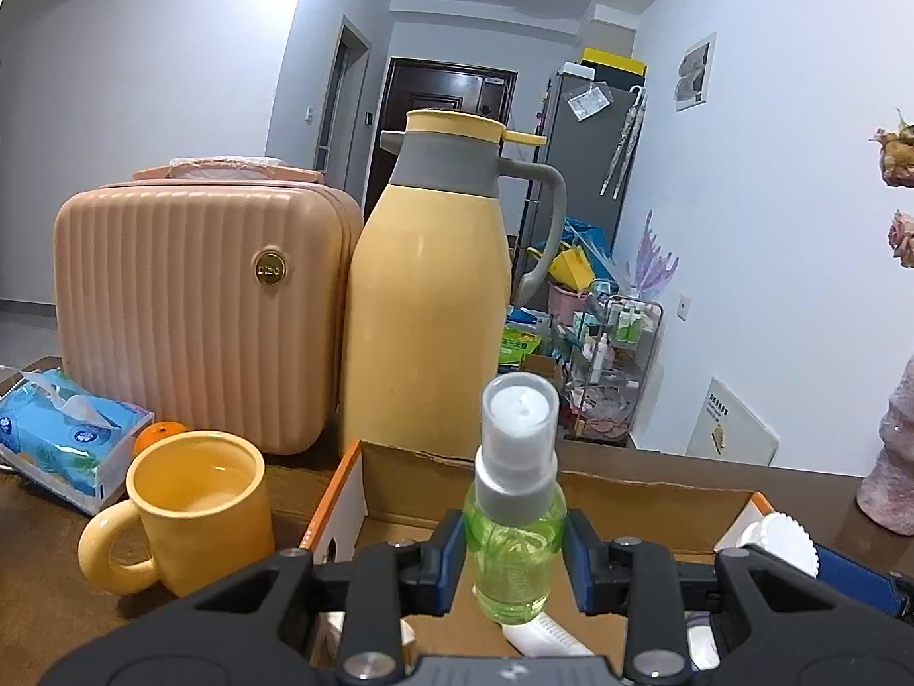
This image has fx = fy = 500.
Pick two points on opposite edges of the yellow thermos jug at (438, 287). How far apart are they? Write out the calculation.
Real size ≈ 13.2 cm
Edge pixels: (350, 267), (507, 304)
Size in pixels = √((507 − 350)² + (304 − 267)²) = 161 px
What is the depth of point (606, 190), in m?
2.739
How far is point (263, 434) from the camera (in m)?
0.390
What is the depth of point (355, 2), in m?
2.511
